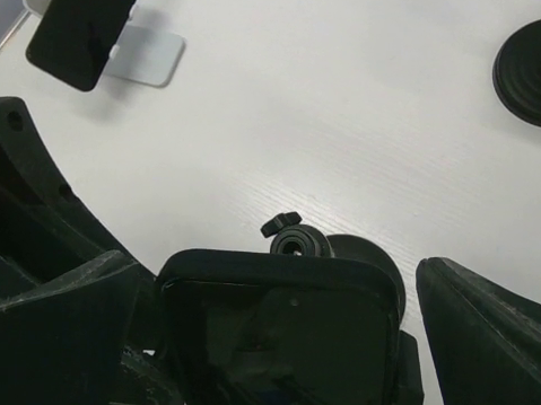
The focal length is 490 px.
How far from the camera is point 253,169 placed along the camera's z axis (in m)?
0.49

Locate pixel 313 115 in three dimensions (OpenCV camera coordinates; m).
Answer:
(0.044, -0.089, 0.497)

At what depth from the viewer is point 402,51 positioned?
1.626 ft

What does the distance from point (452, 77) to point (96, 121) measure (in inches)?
15.23

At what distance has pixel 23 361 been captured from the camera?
0.09 m

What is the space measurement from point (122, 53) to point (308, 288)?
511 millimetres

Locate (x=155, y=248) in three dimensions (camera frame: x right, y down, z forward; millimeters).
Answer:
(-116, 47, 495)

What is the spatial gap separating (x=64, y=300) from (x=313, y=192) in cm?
38.3

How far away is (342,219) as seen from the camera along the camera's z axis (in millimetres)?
460

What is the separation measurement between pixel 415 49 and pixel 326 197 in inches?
7.12

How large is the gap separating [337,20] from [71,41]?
0.28 m

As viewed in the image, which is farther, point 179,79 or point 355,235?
point 179,79

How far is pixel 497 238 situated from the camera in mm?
423

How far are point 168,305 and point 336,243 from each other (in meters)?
0.32

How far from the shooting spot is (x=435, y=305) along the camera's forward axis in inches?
5.18

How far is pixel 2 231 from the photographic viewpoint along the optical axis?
0.607 feet

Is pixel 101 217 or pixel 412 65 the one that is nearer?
pixel 412 65

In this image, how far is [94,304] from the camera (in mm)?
116

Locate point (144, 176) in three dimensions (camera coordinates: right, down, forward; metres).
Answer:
(-0.134, -0.028, 0.522)

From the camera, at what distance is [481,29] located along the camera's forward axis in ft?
1.58

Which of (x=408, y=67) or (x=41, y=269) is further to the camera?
(x=408, y=67)

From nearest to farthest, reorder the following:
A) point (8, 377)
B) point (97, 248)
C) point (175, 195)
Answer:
point (8, 377) → point (97, 248) → point (175, 195)

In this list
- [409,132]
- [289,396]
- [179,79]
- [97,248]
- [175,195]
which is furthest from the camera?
[179,79]
